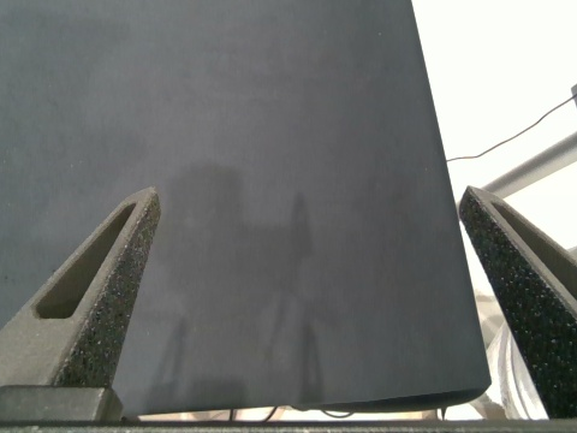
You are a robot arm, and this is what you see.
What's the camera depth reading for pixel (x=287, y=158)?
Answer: ~372 millimeters.
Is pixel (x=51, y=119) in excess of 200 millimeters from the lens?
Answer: Yep.
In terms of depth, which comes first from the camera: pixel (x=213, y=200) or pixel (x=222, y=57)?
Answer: Pixel (x=213, y=200).
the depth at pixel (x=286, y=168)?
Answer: ~368 millimeters.
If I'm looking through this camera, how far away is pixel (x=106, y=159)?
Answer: ~330 millimeters.
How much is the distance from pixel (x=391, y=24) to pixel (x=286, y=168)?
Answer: ~238 millimeters.
